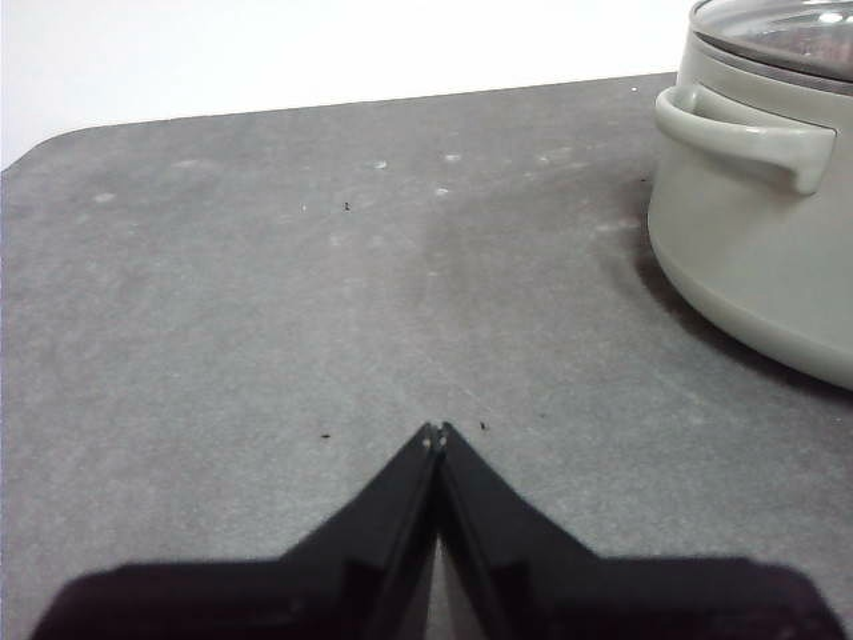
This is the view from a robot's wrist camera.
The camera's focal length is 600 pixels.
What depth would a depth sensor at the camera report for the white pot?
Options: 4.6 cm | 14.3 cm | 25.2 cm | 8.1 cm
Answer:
25.2 cm
